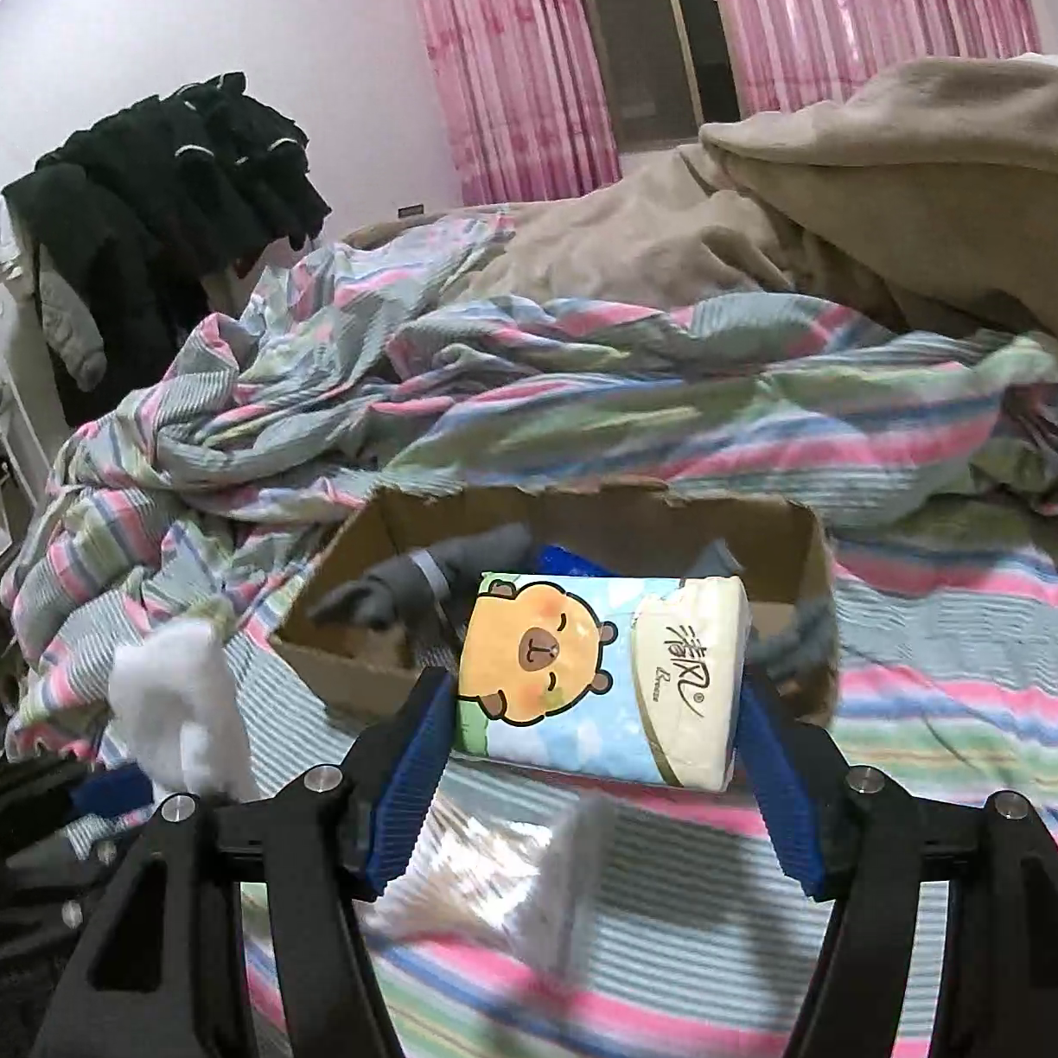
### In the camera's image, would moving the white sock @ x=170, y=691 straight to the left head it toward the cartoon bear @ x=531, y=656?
No.

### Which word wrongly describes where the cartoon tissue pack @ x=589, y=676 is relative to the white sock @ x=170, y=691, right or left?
Left.

